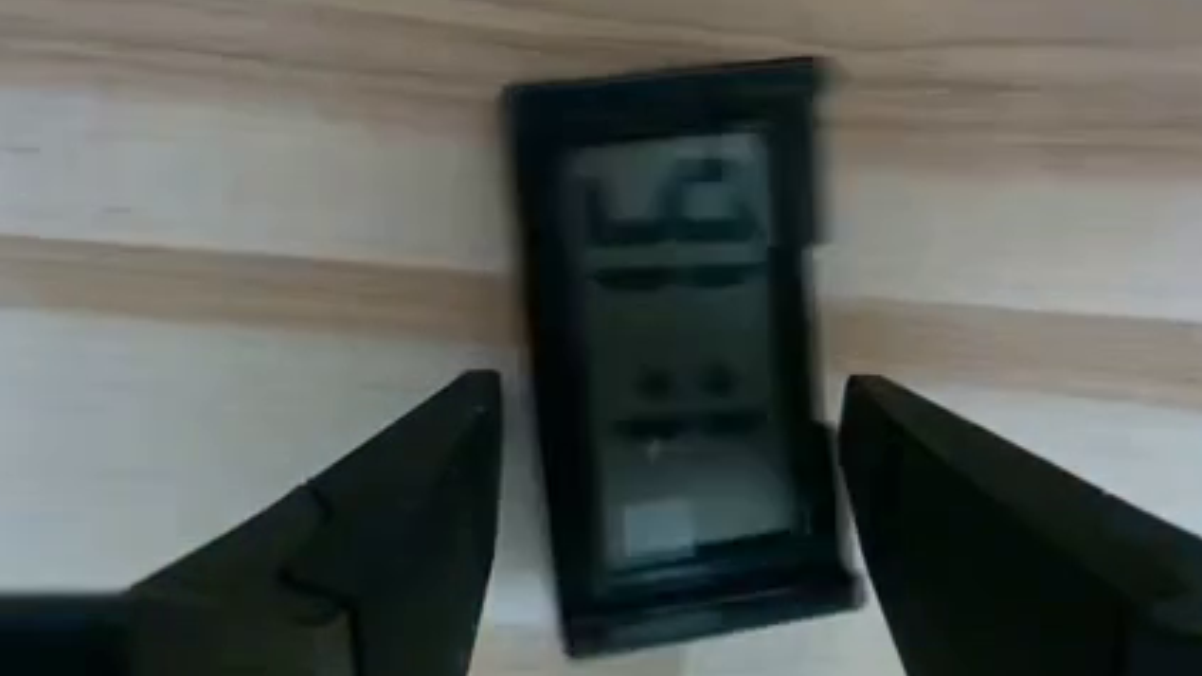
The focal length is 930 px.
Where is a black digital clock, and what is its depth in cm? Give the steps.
Location: (663, 154)
Opposite edges: (660, 72), (713, 631)
Span in the image = sqrt((713 - 660)^2 + (631 - 72)^2) = 562 px
Physical span ≈ 6.8 cm
Depth = focal length * physical span / span in the image = 930 * 6.8 / 562 = 11.3 cm
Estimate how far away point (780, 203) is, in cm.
11.0
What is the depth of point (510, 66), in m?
0.106
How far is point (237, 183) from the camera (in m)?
0.103
